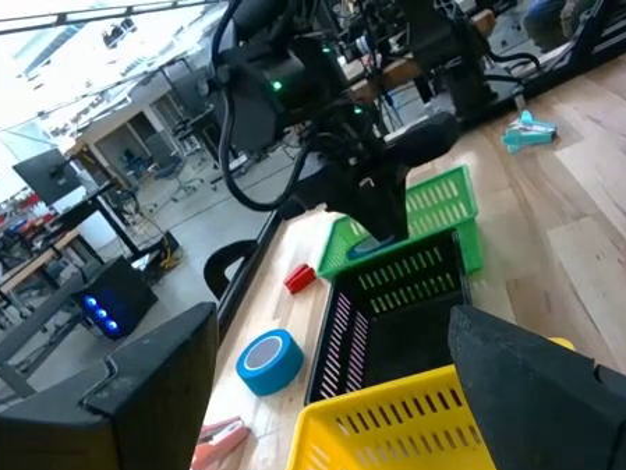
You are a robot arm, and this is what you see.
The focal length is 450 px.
the blue tape roll at pixel 271,360 lateral side: left
the yellow basket at pixel 388,445 distance from fingertips (inches): 8
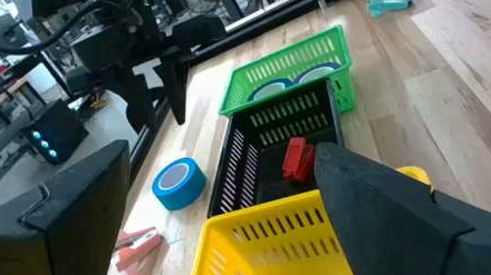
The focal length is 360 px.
the green basket at pixel 320,49 lateral side: right
the blue tape roll at pixel 180,182 distance from fingertips (inches): 12
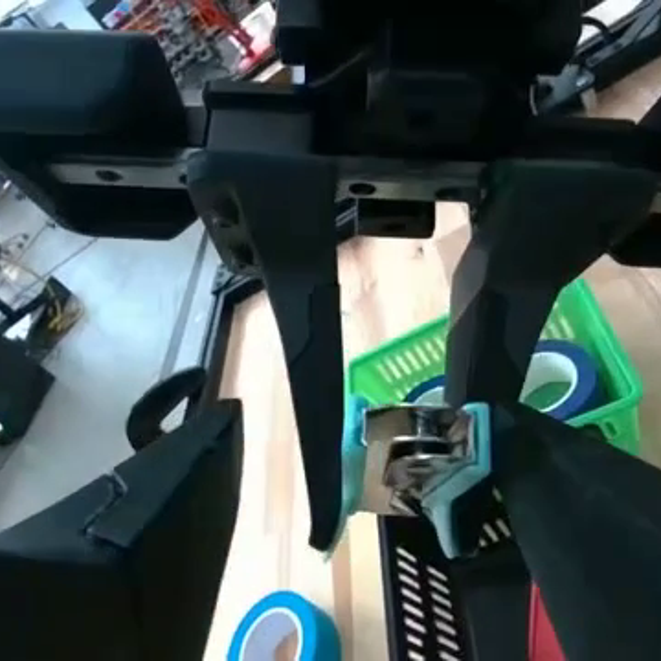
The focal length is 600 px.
the blue tape roll at pixel 285,616 lateral side: left
